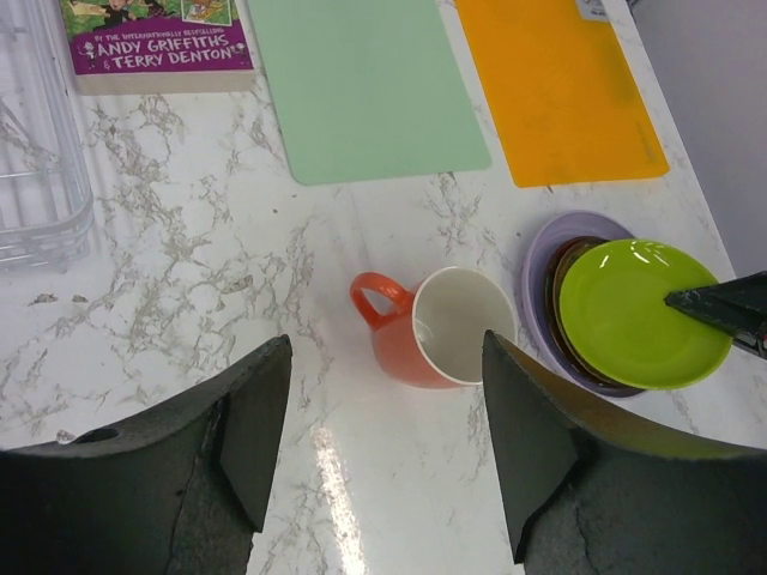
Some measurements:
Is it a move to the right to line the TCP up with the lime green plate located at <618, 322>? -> Yes.
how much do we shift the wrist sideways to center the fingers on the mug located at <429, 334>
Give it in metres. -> Right: 0.036 metres.
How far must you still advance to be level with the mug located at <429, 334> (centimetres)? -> 14.8 centimetres.
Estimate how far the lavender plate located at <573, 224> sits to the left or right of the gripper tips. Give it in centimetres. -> Right: 19.8 centimetres.
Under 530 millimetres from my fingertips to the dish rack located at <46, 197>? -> Yes.
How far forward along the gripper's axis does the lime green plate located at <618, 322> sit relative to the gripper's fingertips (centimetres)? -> 18.5 centimetres.
